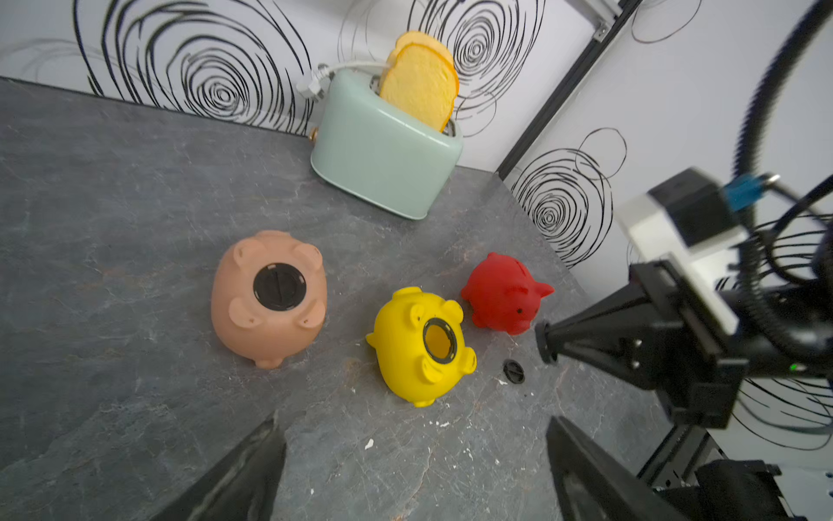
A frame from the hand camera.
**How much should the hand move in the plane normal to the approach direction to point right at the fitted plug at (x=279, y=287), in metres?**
0.122m to the left / 0.049m down

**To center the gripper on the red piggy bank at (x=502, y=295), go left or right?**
right

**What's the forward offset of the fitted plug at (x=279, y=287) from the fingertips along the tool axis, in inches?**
6.5in

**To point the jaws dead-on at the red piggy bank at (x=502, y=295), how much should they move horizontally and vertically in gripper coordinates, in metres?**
0.130m to the right / 0.144m down

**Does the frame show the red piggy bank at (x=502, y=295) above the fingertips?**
yes

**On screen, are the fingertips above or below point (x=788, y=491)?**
above

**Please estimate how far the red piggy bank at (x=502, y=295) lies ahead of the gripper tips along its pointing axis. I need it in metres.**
0.297m

